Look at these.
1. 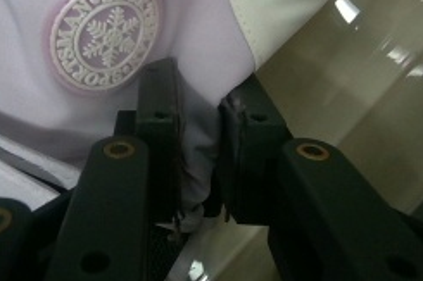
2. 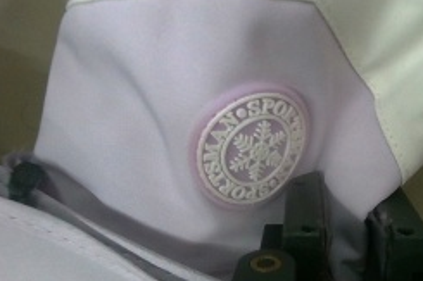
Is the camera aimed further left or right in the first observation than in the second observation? right
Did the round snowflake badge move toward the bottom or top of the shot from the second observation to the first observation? top
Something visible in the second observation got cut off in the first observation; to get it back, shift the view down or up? up
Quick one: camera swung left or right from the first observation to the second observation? left
